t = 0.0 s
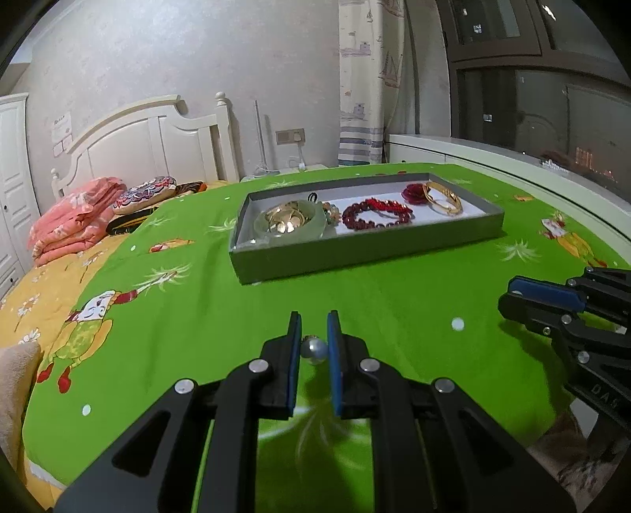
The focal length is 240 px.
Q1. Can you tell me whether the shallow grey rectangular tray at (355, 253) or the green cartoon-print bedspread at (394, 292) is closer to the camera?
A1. the green cartoon-print bedspread

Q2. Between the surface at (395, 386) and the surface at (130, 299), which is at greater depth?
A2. the surface at (130, 299)

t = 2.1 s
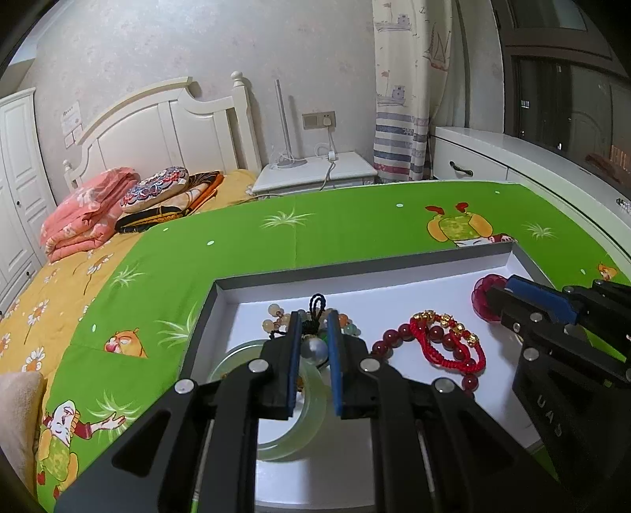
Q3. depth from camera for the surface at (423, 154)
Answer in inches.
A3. 30.6 in

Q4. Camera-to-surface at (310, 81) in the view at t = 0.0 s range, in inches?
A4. 46.4 in

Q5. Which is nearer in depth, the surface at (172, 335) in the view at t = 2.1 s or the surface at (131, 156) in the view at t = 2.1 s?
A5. the surface at (172, 335) in the view at t = 2.1 s

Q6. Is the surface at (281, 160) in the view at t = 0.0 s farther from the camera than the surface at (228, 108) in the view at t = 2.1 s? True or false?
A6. true

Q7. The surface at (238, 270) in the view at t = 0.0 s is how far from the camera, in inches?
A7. 7.6 in

